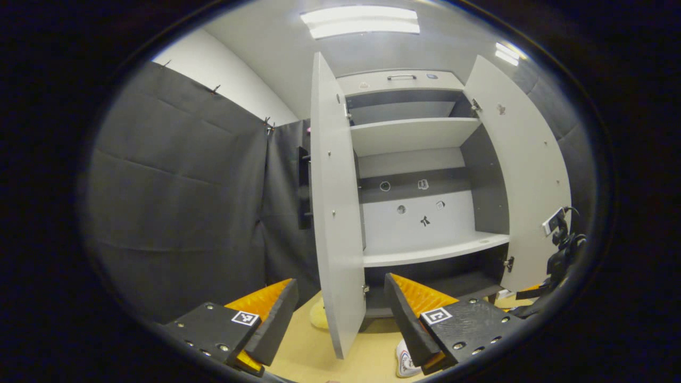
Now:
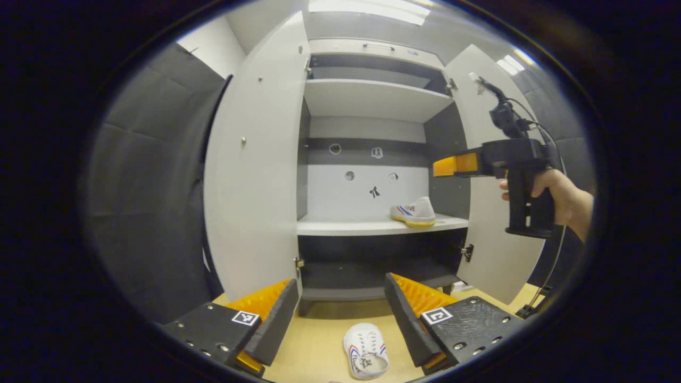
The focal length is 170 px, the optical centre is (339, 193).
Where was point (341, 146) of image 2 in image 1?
[390, 182]
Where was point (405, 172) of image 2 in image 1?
[450, 198]
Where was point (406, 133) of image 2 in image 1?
[445, 160]
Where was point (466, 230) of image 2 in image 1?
[507, 244]
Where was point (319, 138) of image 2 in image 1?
[369, 177]
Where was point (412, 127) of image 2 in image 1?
[450, 153]
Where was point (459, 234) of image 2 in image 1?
[502, 249]
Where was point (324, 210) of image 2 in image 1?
[383, 243]
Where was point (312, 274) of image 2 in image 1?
[373, 297]
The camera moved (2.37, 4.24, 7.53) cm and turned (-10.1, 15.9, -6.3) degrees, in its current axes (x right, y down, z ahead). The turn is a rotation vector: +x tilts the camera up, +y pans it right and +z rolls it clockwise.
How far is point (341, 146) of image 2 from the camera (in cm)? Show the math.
Match in image 1: (390, 182)
Lens distortion: too large to triangulate
Depth ~ 62.7 cm
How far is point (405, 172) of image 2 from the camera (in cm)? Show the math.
Match in image 1: (450, 198)
Lens distortion: too large to triangulate
Depth ~ 64.3 cm
